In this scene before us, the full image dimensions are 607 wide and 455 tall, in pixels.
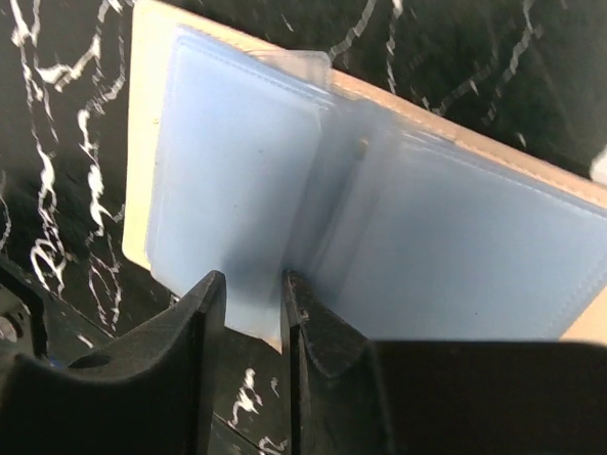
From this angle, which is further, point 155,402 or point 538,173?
point 538,173

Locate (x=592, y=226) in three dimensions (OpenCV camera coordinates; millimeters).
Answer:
(64, 0, 102)

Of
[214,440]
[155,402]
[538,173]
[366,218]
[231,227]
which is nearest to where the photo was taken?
[155,402]

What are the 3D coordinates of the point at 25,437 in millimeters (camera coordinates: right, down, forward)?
(-23, 18, 36)

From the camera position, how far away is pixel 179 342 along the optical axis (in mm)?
82

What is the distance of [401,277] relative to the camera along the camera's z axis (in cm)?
12.8

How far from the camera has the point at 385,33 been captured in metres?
0.11

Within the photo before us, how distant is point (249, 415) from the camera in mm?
201

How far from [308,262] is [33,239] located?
172 mm

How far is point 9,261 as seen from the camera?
0.26m

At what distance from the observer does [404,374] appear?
1.31 inches

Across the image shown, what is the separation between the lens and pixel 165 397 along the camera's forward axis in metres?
0.07

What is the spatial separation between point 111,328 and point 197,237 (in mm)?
106

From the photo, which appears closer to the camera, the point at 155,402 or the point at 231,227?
the point at 155,402

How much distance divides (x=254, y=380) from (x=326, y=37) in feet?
0.46

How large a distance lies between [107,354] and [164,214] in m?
0.10

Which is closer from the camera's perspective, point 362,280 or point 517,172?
point 517,172

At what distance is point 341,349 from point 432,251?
52 mm

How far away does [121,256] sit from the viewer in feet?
0.65

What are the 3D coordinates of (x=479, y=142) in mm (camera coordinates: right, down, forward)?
(42, -21, 110)

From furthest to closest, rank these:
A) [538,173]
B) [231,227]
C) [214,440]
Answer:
[214,440] → [231,227] → [538,173]

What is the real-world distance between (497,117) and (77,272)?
0.674ft

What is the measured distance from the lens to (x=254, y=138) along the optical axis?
13.3cm
